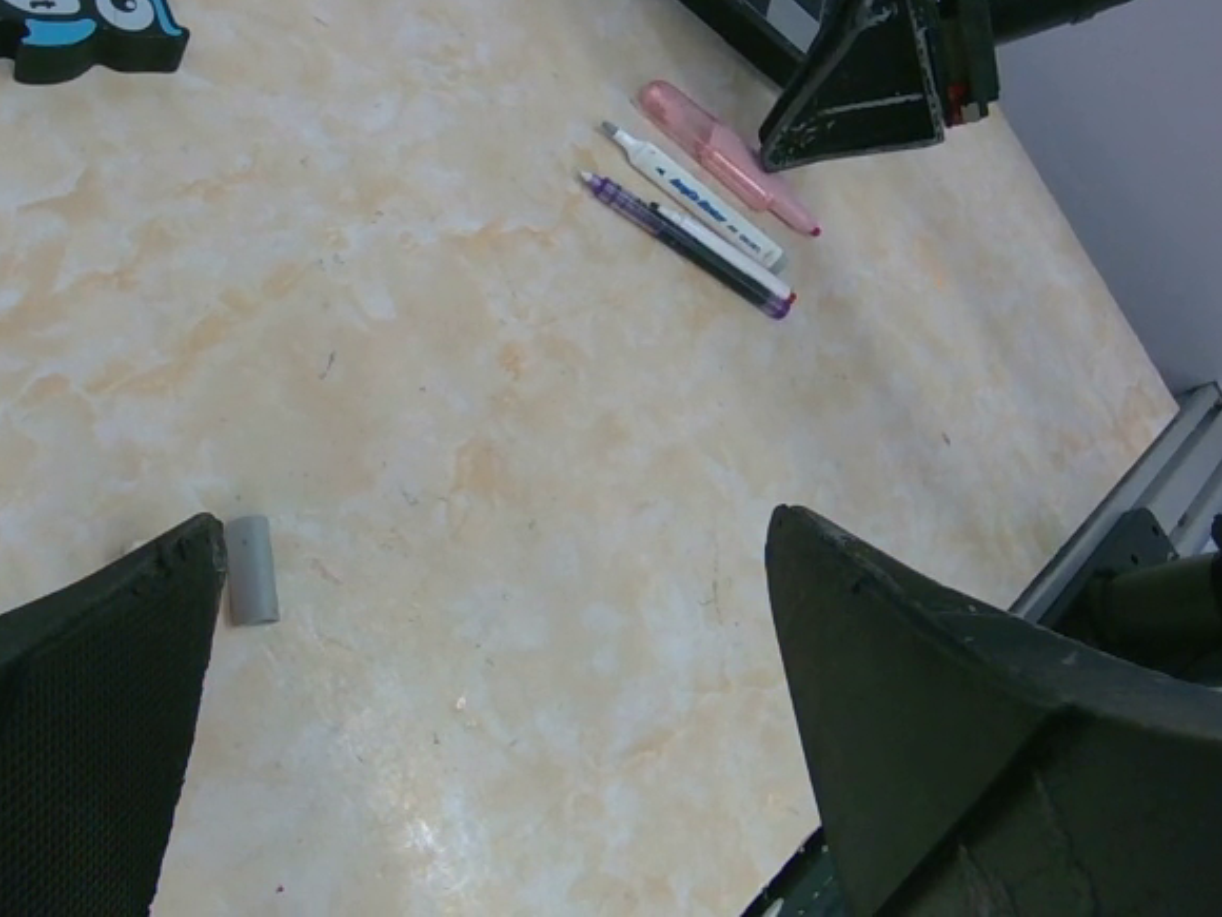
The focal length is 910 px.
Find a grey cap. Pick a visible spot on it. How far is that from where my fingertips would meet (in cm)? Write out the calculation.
Where the fingertips would meet: at (501, 529), depth ≈ 14.9 cm
Grey cap: at (255, 572), depth ≈ 25.7 cm
Ahead = object depth - fingertip depth = 25.7 - 14.9 = 10.8 cm
Right of the fingertips ≈ -6.9 cm
Down from the fingertips ≈ 2.6 cm
Total distance = √(ahead² + right² + down²) = √(10.8² + (-6.9)² + 2.6²) = 13.1 cm
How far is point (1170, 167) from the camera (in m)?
0.641
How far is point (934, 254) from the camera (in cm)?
53.4
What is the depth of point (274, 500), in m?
0.276
